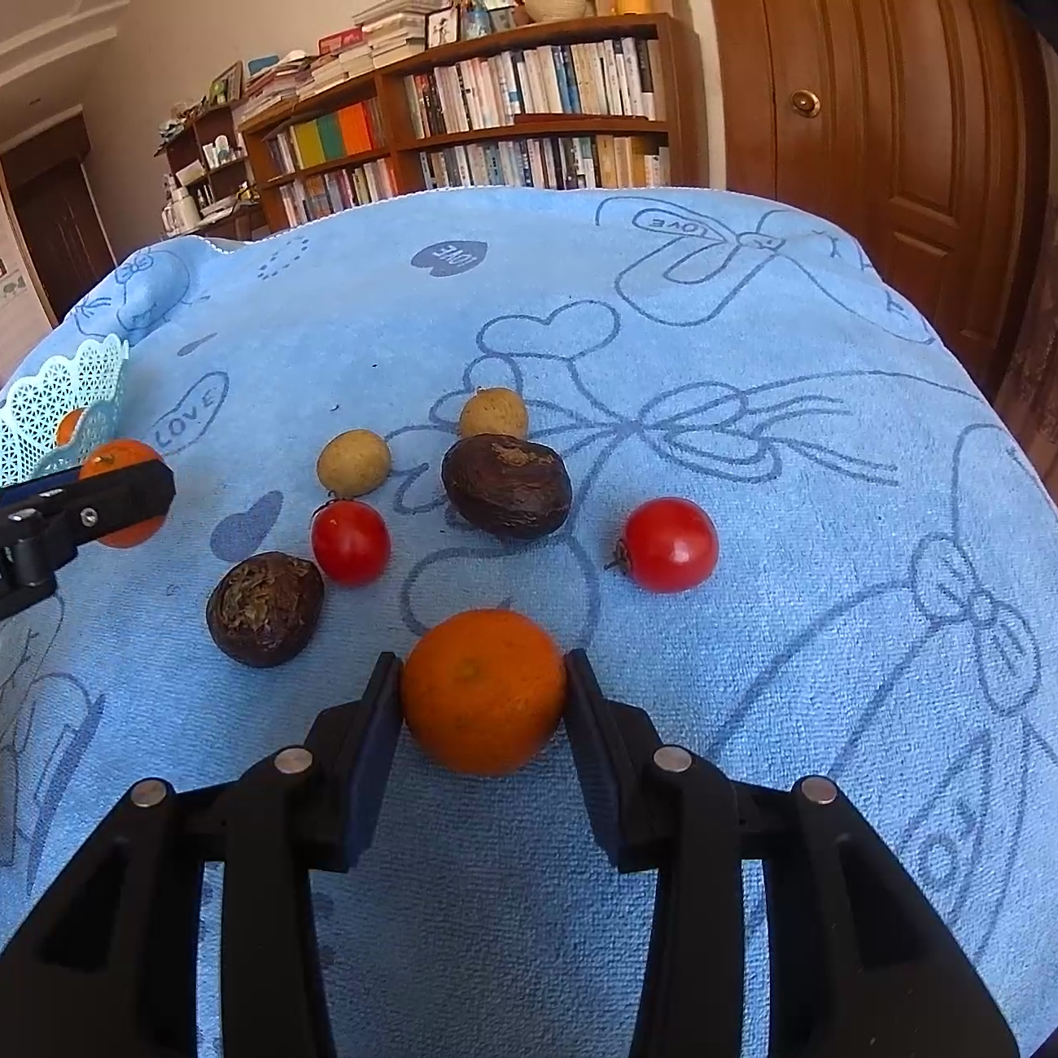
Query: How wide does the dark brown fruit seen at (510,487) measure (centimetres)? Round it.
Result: Just about 4cm.
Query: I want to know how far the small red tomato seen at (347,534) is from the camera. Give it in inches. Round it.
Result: About 6in from the camera.
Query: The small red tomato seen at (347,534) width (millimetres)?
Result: That'd be about 25mm.
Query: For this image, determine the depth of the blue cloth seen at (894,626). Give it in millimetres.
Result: 115mm.
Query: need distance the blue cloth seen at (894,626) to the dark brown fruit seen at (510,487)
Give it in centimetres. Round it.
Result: It's about 13cm.
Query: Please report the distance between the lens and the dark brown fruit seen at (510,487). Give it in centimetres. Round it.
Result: Roughly 15cm.
